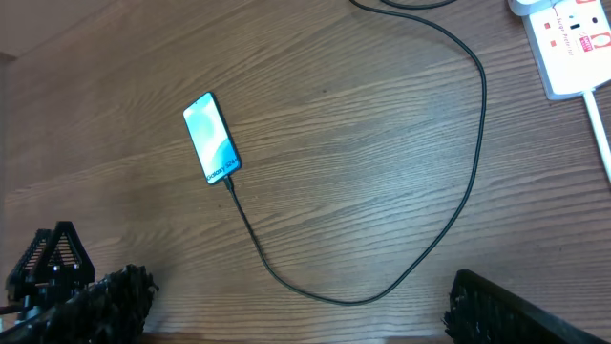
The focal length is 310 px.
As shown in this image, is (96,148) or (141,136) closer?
(141,136)

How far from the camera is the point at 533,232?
0.35m

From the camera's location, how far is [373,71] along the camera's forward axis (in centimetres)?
44.8

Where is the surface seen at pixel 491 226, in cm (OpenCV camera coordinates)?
(22.7, 6.8, 37.1)

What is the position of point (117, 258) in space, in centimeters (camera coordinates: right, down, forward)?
(-38.0, 18.1, 63.3)

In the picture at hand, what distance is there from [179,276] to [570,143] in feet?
2.00

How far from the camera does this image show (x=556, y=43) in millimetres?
342

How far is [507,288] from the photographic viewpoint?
358 mm

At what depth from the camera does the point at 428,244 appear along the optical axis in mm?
397

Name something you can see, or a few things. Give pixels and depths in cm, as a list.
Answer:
- socket (573,38): 33.4 cm

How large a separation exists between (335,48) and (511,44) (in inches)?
9.09

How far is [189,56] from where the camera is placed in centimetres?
60.0

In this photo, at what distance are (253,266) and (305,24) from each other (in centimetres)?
40.0

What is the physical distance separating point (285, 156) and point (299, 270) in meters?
0.18

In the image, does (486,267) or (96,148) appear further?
(96,148)

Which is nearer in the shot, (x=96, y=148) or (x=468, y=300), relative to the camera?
(x=468, y=300)

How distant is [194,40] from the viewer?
600mm

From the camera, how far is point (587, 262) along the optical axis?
0.33 m
